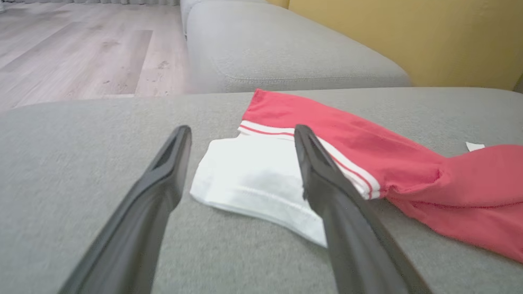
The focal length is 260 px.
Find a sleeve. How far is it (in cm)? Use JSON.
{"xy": [253, 177], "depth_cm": 21.6}
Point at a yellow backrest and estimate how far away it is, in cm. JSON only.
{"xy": [422, 13], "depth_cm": 71.9}
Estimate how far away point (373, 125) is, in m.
0.267
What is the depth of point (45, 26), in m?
2.076
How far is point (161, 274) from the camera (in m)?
0.168
